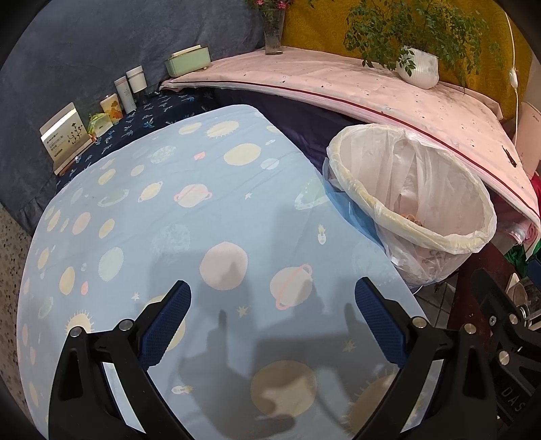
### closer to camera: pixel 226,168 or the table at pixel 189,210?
Looks like the table at pixel 189,210.

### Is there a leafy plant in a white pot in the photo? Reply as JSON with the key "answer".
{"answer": "yes"}

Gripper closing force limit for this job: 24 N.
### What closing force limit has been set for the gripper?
24 N

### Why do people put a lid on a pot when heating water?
A lid keeps the heat in, so the water boils sooner.

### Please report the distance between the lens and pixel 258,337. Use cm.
It's 14.5 centimeters away.

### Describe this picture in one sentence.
A black gripper reaches over a table with a pale blue cloth patterned with planets and stars, beside a bin with a whitish liner and a pink-covered surface holding a potted plant.

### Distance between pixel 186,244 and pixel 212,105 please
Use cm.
Roughly 74.1 centimeters.

